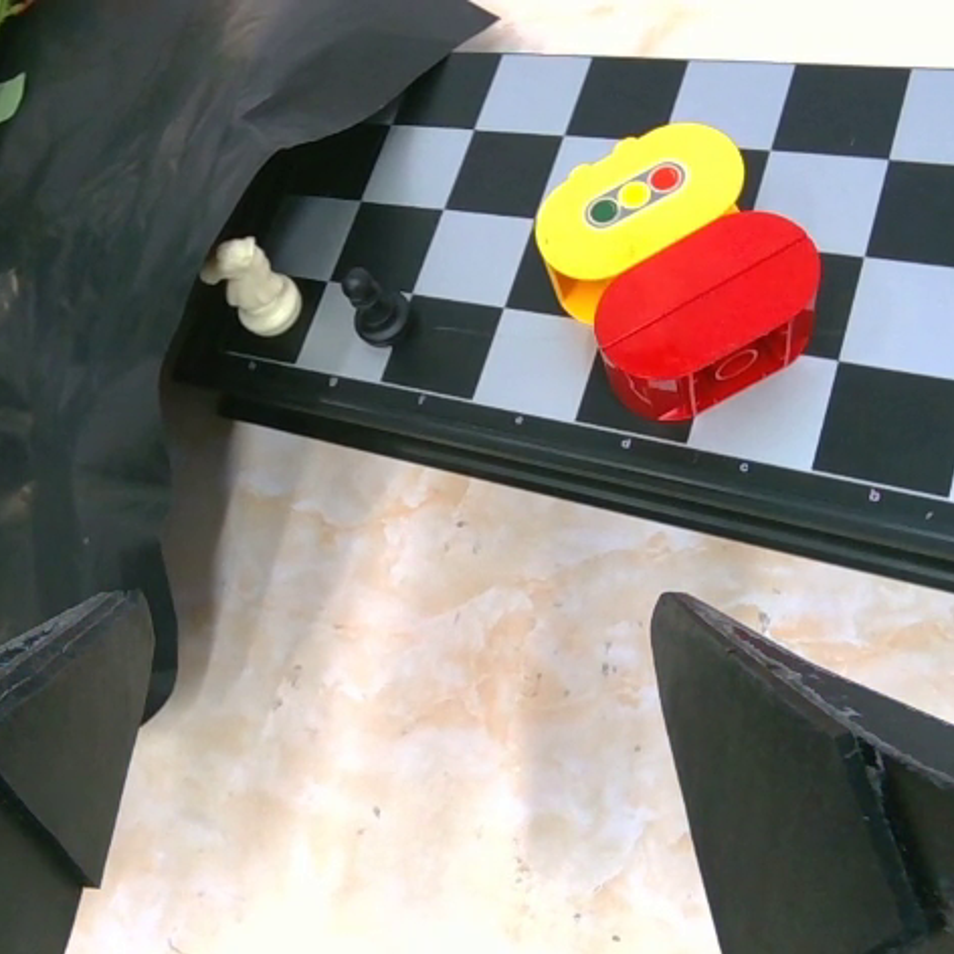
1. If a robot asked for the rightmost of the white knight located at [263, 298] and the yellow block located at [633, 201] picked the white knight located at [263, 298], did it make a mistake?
yes
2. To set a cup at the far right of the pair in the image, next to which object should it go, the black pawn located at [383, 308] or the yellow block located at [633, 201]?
the yellow block
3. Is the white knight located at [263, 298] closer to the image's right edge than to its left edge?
no
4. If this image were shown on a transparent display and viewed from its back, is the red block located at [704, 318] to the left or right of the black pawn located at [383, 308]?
left
